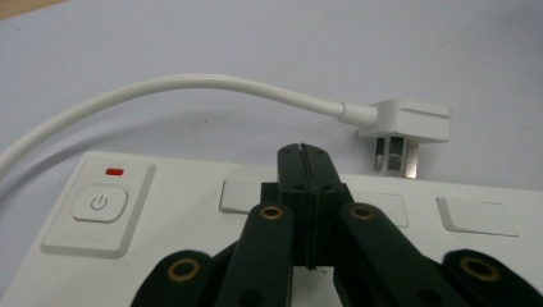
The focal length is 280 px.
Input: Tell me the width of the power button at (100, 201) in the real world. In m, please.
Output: 0.018m
